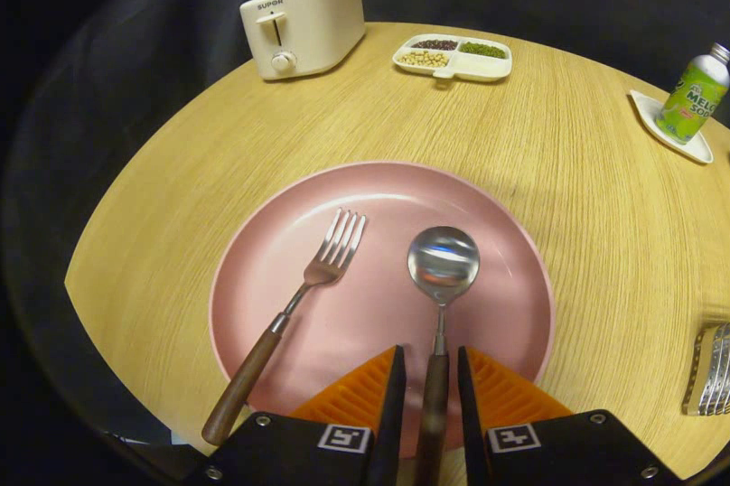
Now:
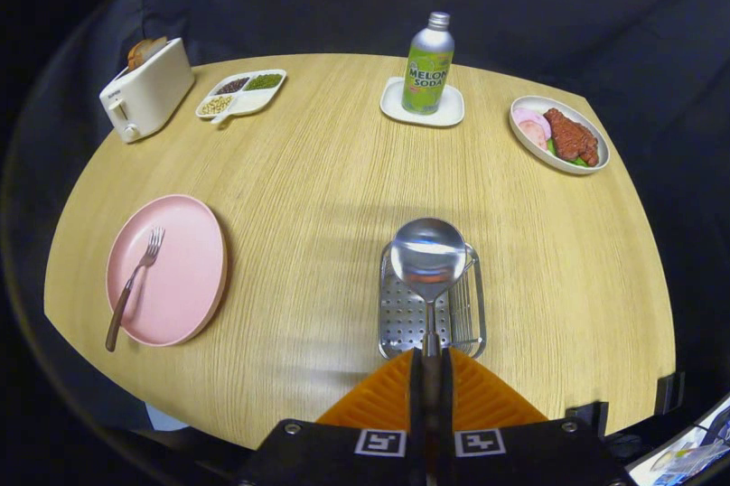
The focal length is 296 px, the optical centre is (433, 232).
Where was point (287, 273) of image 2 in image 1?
[611, 327]
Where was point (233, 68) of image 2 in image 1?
[415, 29]
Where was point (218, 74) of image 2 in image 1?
[397, 30]
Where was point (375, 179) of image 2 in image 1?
[674, 209]
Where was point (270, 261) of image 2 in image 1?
[586, 307]
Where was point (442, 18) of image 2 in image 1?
[724, 51]
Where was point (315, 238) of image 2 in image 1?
[639, 277]
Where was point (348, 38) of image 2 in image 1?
[552, 35]
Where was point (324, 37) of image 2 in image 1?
[524, 27]
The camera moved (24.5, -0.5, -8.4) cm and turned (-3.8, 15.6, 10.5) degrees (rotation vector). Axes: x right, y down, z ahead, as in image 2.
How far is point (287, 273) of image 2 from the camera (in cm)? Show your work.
Match in image 1: (611, 327)
Lens distortion: too large to triangulate
Depth by eye ≈ 29.3 cm
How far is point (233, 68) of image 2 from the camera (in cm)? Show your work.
Match in image 1: (415, 29)
Lens distortion: too large to triangulate
Depth by eye ≈ 46.6 cm
